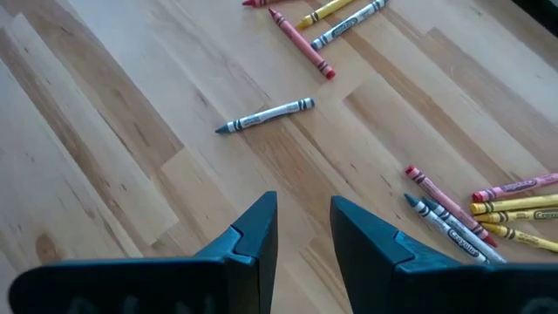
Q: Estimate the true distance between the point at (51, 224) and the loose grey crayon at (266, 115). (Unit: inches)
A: About 8.6 in.
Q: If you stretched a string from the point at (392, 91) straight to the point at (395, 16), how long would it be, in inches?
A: About 3.0 in.
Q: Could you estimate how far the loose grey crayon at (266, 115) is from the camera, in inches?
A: About 9.9 in.
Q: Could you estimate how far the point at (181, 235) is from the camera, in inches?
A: About 9.7 in.
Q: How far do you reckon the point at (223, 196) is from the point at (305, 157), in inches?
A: About 3.2 in.
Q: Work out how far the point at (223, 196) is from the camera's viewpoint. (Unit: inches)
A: About 9.8 in.
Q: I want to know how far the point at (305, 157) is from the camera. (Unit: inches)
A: About 9.9 in.
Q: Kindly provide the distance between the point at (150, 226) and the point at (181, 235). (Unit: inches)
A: About 1.2 in.
